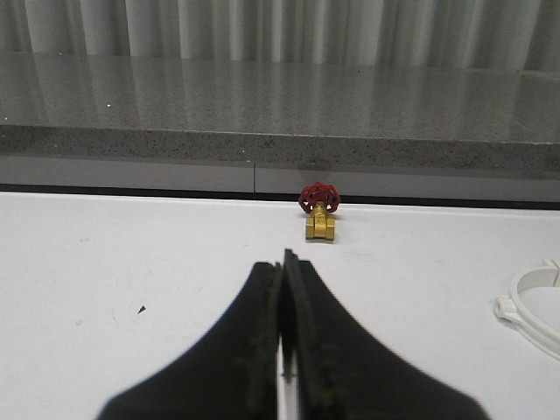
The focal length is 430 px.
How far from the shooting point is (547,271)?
16.71 inches

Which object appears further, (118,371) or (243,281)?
(243,281)

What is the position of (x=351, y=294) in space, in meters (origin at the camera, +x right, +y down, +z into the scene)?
(0.068, 0.100, 0.412)

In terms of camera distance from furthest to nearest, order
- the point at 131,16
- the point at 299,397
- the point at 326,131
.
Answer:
the point at 131,16 > the point at 326,131 > the point at 299,397

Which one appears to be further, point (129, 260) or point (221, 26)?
point (221, 26)

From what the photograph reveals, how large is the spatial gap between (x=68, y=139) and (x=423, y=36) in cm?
83.0

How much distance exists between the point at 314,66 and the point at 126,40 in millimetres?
474

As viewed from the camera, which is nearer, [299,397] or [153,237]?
[299,397]

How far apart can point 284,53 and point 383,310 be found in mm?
797

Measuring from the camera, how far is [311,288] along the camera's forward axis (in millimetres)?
104

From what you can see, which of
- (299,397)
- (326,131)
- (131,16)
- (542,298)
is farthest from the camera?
(131,16)

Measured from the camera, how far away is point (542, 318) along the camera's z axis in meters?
0.39

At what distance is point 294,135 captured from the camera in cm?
54.7

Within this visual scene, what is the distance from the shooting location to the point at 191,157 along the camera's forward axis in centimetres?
56.9

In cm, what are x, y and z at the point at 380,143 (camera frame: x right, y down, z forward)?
(12.6, -6.0, 54.6)

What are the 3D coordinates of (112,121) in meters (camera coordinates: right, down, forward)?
(-0.225, -0.093, 0.577)

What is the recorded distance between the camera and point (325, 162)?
1.850ft

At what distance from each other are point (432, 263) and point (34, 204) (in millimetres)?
499

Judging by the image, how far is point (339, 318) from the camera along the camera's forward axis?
0.09 meters

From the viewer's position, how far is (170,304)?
0.40m

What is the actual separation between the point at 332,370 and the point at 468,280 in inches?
16.37

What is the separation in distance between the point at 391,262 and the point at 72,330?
12.32 inches

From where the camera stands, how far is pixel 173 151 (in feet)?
1.85
